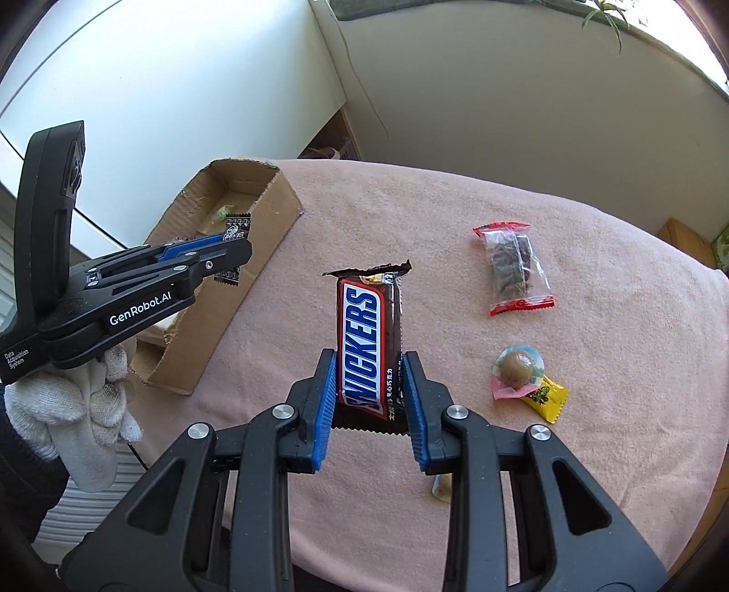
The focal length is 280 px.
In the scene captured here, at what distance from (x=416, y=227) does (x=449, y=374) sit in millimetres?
137

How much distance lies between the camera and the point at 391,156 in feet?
2.440

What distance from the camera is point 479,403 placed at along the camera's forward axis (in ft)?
0.599

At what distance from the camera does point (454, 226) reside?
9.76 inches

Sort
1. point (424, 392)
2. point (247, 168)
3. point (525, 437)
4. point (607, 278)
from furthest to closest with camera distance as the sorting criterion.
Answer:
point (247, 168) → point (607, 278) → point (424, 392) → point (525, 437)

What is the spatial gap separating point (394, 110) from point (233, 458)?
28.83 inches

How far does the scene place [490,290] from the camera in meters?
0.215

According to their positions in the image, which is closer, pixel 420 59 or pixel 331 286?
pixel 331 286

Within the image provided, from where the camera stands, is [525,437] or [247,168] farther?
[247,168]

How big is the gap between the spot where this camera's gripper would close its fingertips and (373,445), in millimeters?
99

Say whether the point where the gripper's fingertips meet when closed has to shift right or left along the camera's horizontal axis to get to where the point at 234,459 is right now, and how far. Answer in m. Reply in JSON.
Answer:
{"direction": "left", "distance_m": 0.038}

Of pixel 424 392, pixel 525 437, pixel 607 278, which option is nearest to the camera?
pixel 525 437

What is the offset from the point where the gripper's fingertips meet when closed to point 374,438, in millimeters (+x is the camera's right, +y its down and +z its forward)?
(6, 76, 59)

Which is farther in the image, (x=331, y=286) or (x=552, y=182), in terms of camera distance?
(x=552, y=182)

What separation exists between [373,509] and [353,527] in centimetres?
2.4

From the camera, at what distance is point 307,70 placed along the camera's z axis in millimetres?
482

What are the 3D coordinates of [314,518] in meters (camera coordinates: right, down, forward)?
(-0.042, 0.186, 0.167)

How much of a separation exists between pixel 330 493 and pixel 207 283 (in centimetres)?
20.3

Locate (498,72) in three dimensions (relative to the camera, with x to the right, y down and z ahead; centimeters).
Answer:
(26.5, -43.3, 39.1)

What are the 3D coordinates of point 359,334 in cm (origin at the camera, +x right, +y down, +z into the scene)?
(-0.3, 1.8, 10.9)

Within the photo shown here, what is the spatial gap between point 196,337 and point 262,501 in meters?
0.227

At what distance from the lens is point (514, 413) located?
6.71 inches

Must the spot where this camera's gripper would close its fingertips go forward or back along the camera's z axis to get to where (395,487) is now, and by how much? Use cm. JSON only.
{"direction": "forward", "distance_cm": 3.9}

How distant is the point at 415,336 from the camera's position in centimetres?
21.7

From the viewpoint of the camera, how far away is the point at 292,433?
7.2 cm

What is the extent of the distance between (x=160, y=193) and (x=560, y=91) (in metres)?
0.744

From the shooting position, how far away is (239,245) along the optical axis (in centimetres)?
16.8
